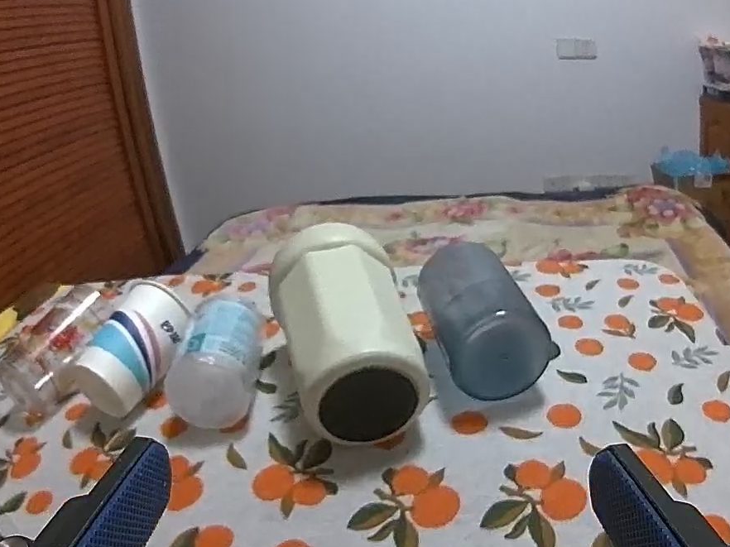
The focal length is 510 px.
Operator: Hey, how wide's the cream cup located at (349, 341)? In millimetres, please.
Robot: 69 millimetres
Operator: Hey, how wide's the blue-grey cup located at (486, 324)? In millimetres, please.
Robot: 59 millimetres
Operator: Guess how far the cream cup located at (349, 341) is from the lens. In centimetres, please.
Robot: 25.4 centimetres
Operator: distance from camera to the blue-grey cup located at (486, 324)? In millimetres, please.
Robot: 279 millimetres
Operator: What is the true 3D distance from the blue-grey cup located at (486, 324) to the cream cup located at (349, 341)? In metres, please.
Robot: 0.078 metres
